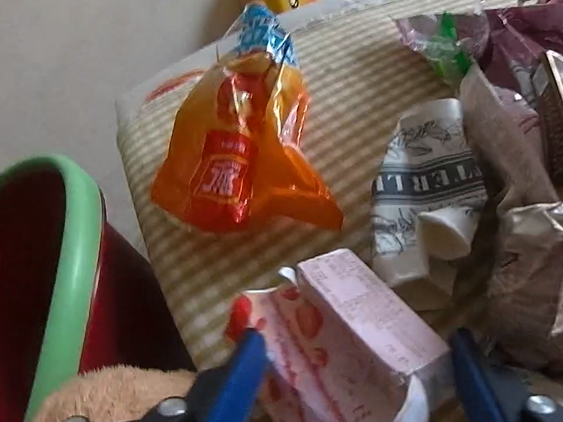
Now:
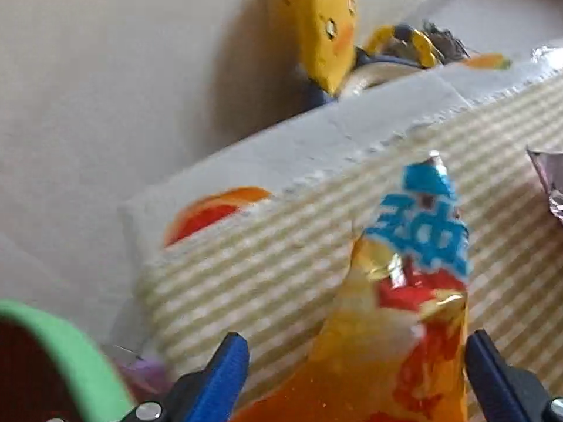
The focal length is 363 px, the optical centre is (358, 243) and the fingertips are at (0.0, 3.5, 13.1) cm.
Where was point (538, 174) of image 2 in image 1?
[400, 30]
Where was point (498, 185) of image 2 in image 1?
[370, 44]
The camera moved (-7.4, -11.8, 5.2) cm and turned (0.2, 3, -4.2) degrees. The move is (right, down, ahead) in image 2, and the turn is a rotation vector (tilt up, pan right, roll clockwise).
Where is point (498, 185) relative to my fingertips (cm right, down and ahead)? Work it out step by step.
In image 1: (370, 44)
Lens distortion: too large to triangulate
Depth ~ 19.8 cm
Right of the camera ~ 8.1 cm
Down from the camera ~ -3.4 cm
Offset = (right, down, depth) - fingertips = (8.1, -3.4, 19.8) - (0.0, 3.5, 13.1) = (8.1, -6.9, 6.7) cm
Between the fingers? no
